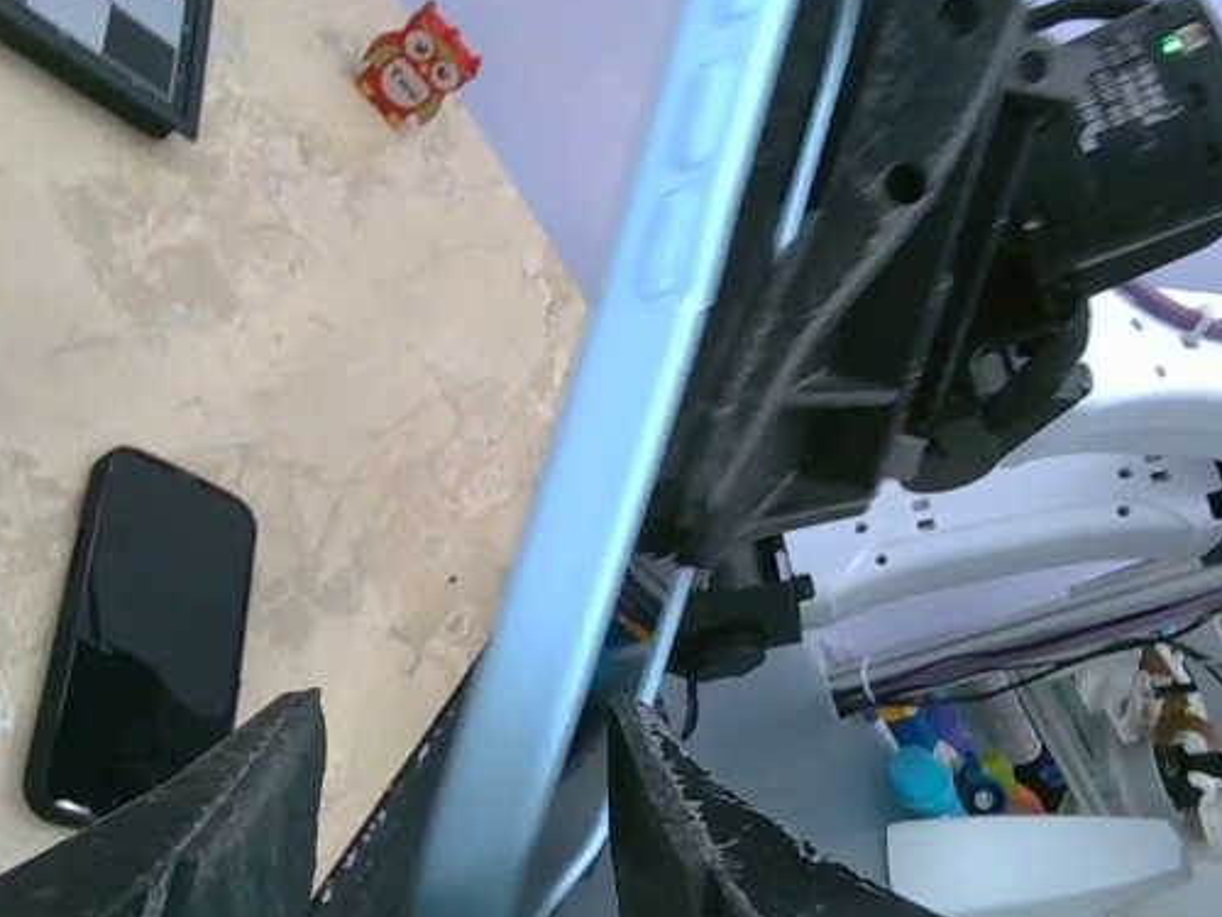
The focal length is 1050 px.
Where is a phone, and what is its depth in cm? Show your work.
Position in the image: (147, 649)
Opposite edges: (58, 627), (239, 667)
Apparent size = sqrt((239 - 58)**2 + (667 - 627)**2) = 185 px
True size ~ 7.3 cm
Distance from the camera = focal length * true size / apparent size = 1050 * 7.3 / 185 = 41.4 cm
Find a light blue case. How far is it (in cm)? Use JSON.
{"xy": [514, 839], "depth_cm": 12.4}
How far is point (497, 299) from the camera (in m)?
0.699
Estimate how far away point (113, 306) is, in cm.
45.2
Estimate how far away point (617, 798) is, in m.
0.119
